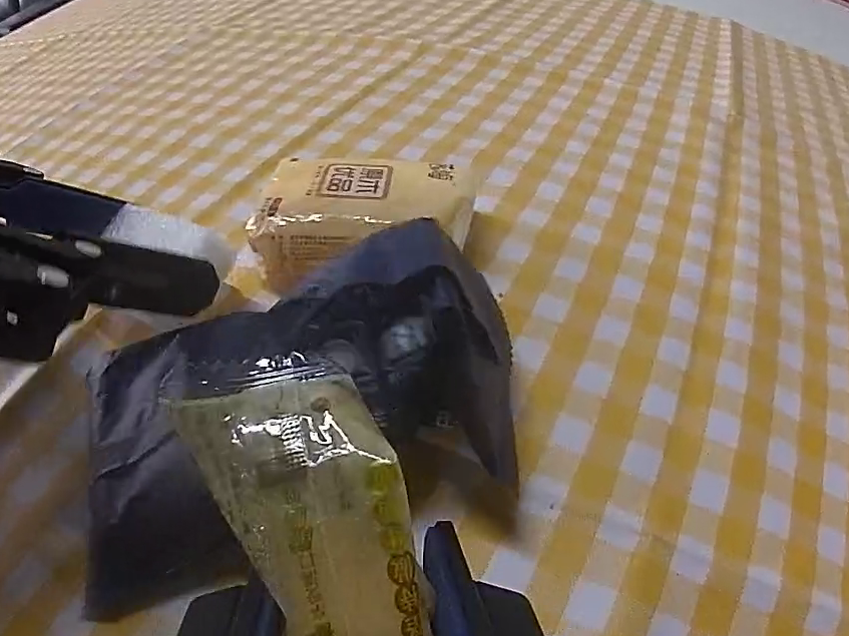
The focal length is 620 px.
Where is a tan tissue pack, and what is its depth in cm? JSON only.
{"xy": [318, 207], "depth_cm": 18.8}
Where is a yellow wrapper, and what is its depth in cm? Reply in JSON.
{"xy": [295, 461], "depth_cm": 9.6}
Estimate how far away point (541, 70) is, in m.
0.33
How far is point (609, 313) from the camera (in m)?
0.20
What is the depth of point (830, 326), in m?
0.19
